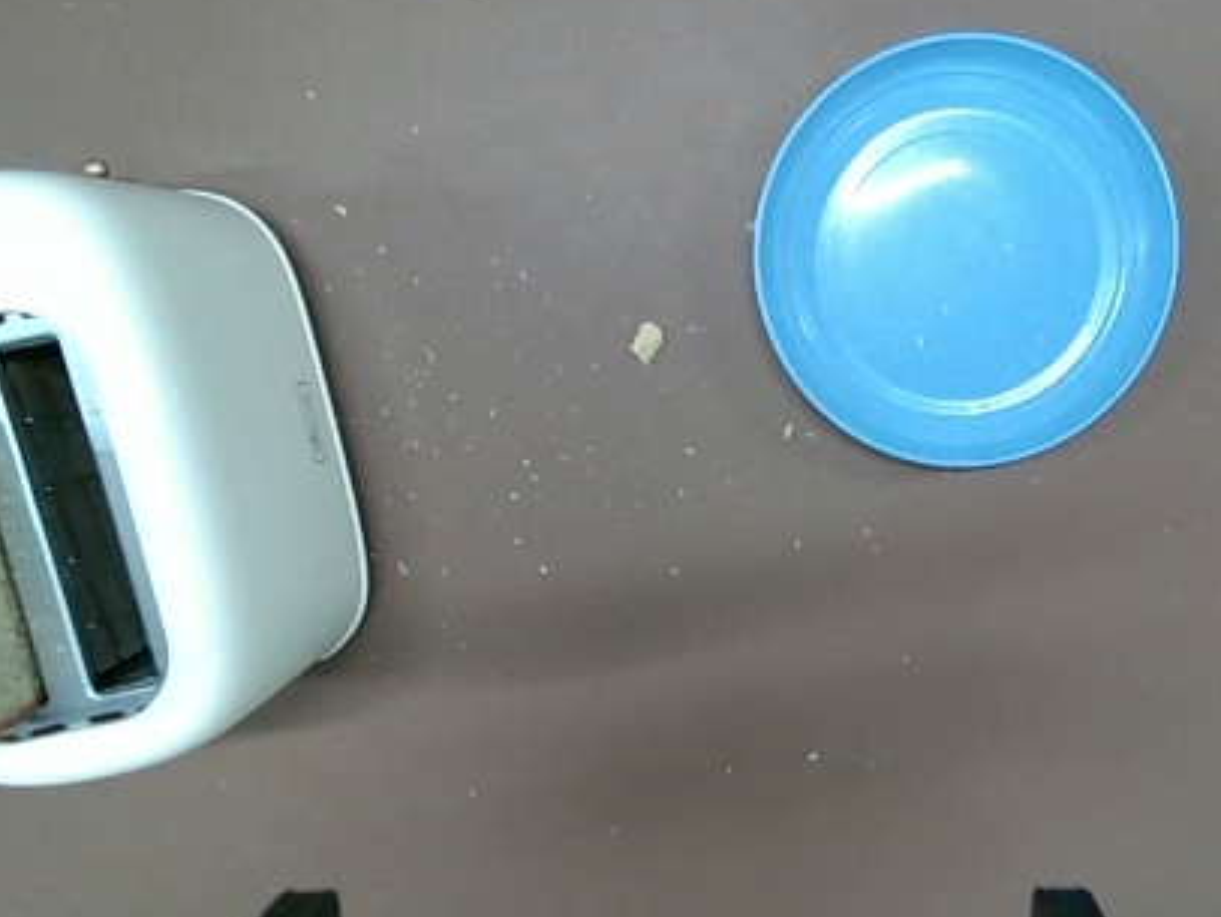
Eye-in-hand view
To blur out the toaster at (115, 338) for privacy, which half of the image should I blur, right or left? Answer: left
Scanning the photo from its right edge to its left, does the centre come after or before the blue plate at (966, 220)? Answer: after
